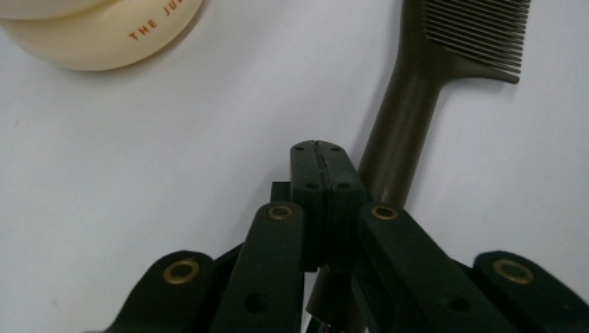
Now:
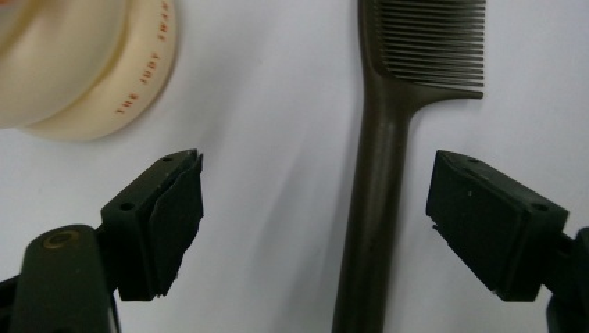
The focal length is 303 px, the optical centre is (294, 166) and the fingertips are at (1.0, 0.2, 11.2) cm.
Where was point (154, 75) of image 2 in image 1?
[179, 10]
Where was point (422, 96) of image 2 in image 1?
[459, 66]
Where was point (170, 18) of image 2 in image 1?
out of view
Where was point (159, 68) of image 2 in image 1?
[185, 6]
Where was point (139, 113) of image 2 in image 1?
[152, 53]
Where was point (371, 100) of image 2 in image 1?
[406, 56]
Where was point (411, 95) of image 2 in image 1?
[448, 61]
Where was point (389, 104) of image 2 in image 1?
[424, 62]
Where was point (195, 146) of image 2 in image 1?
[207, 95]
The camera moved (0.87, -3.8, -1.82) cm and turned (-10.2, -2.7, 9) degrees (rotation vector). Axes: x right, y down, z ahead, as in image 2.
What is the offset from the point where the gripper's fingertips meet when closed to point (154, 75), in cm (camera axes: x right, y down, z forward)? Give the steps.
Same point in image 1: (179, 10)
Lens distortion: small
Corrected for the turn = (179, 10) rotated by (10.2, 2.7, -9) degrees = (154, -40)
Shift in y = -40 - 75 = -115 px
Pixels from centre = -40 - 166 = -206 px
Depth = (focal length × move down - pixels from centre × move ahead) / shift = (303 × (-3.8) - (-206) × (-1.82)) / (-115) = (-1151.4 - 374.92) / (-115) = -1526.32 / (-115) = 13.3 cm
Right of the camera = (x - centre x) × depth / focal length = (154 - 294) × 13.3 / 303 = -6.1 cm
Down from the camera = (y - centre y) × depth / focal length = (75 - 166) × 13.3 / 303 = -4.0 cm
From the fingertips = (right, down, depth) - fingertips = (-6.1, -4.0, 13.3) - (1.0, 0.2, 11.2) = (-7.1, -4.2, 2.1) cm
Between the fingers? no
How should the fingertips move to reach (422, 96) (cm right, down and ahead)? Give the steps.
Same point in image 1: (459, 66)
Lens distortion: small
Corrected for the turn = (459, 66) rotated by (10.2, 2.7, -9) degrees = (469, -32)
Shift in y = -32 - 96 = -128 px
Pixels from centre = -32 - 166 = -198 px
Depth = (focal length × move down - pixels from centre × move ahead) / shift = (303 × (-3.8) - (-198) × (-1.82)) / (-128) = (-1151.4 - 360.36) / (-128) = -1511.76 / (-128) = 11.8 cm
Right of the camera = (x - centre x) × depth / focal length = (422 - 294) × 11.8 / 303 = 5.0 cm
Down from the camera = (y - centre y) × depth / focal length = (96 - 166) × 11.8 / 303 = -2.7 cm
From the fingertips = (right, down, depth) - fingertips = (5.0, -2.7, 11.8) - (1.0, 0.2, 11.2) = (4.0, -2.9, 0.6) cm
Between the fingers? no
